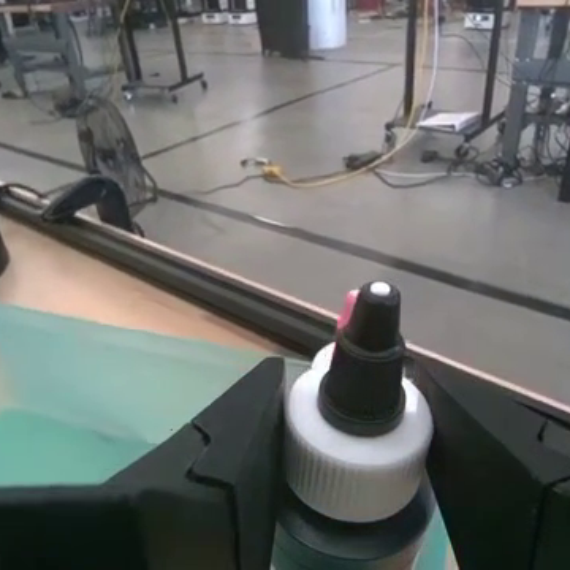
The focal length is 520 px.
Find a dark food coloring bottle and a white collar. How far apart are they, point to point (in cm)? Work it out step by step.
Dark food coloring bottle: at (358, 415), depth ≈ 8.5 cm
White collar: at (350, 505), depth ≈ 8.6 cm
Offset in the image plane ≈ 1.5 cm
Depth offset = 8.6 - 8.5 = 0.1 cm
Total distance = √(offset in the image plane² + depth offset²) = √(1.5² + 0.1²) = 1.5 cm
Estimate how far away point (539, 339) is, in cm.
156.0
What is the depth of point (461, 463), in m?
0.081
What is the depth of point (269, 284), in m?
1.950
